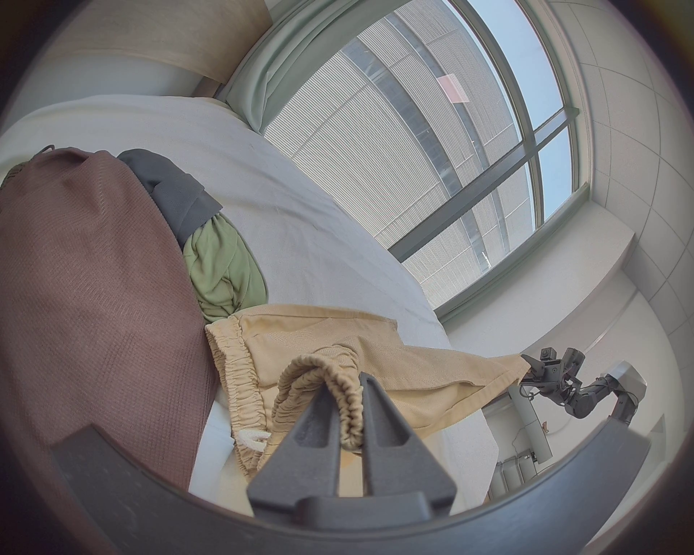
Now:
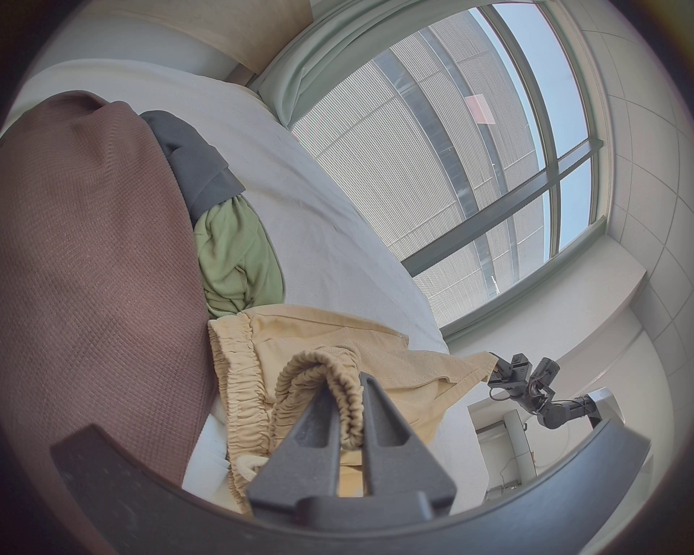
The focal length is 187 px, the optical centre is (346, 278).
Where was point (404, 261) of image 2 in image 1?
[393, 246]
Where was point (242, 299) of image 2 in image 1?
[231, 305]
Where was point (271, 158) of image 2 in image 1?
[245, 169]
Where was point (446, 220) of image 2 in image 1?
[431, 201]
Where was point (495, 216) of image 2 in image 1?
[478, 192]
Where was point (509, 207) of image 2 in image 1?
[491, 181]
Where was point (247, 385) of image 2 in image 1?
[241, 372]
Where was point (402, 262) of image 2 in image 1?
[390, 249]
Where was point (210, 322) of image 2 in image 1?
[207, 327]
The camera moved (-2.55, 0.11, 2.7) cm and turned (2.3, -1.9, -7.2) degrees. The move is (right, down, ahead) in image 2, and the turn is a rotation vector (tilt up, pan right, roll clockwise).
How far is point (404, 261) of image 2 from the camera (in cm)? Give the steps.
In image 1: (393, 246)
Lens distortion: small
Without the rotation = (393, 246) rotated by (-2.3, 1.9, 7.2) degrees = (403, 260)
Disparity in x = 403 − 404 = -1 px, too small to triangulate
Estimated depth ≈ 148.4 cm
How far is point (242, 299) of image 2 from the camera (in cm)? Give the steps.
In image 1: (231, 305)
Lens distortion: too large to triangulate
Estimated depth ≈ 15.2 cm
